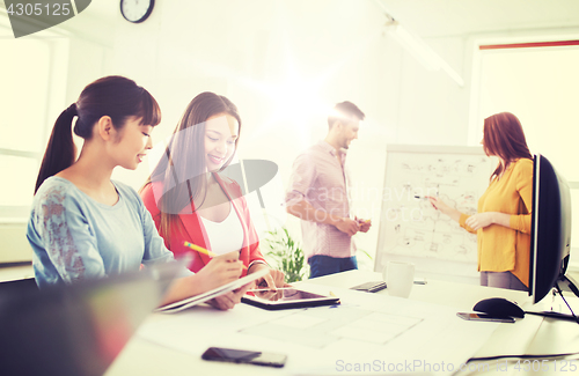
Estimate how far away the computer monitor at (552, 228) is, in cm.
100.2
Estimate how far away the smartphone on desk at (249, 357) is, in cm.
63.8
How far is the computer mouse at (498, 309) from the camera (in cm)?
106.3
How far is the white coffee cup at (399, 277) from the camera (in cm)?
124.1
